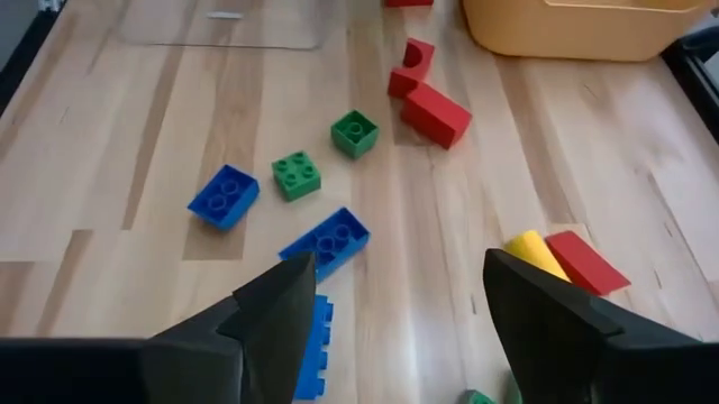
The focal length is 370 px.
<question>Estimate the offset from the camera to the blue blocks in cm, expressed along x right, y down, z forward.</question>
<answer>-2.9, 2.8, 28.1</answer>
